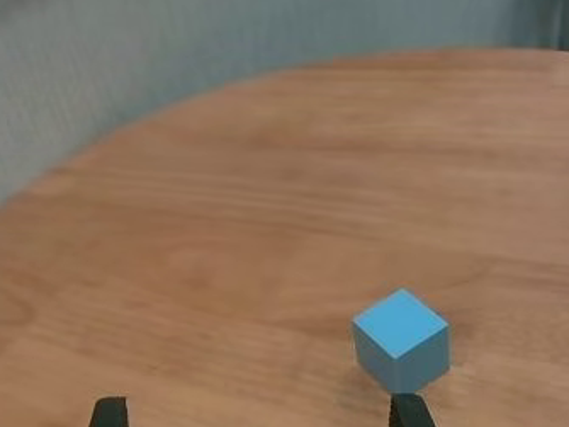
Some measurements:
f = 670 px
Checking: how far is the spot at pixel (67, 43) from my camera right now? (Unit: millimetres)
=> about 503 mm
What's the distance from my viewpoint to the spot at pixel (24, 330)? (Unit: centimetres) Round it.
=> about 38 cm
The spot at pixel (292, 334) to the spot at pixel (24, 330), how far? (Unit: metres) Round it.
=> about 0.16 m
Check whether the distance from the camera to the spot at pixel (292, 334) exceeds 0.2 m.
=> yes
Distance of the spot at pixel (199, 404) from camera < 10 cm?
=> no
